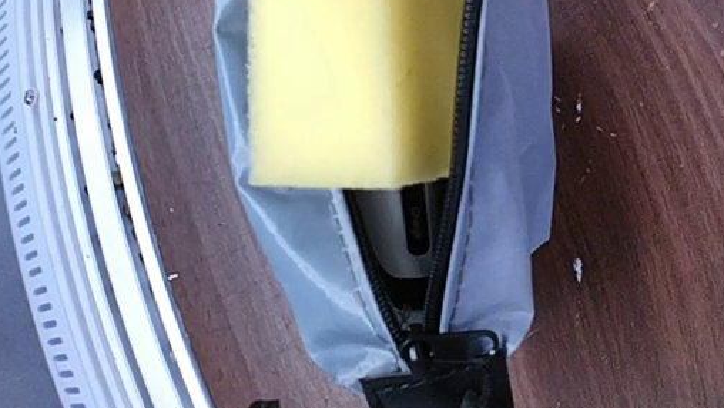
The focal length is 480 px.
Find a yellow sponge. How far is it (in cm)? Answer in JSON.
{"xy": [354, 30], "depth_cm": 7.4}
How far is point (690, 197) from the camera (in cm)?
15.6
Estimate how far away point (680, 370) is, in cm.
15.3
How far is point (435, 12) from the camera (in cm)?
7.6
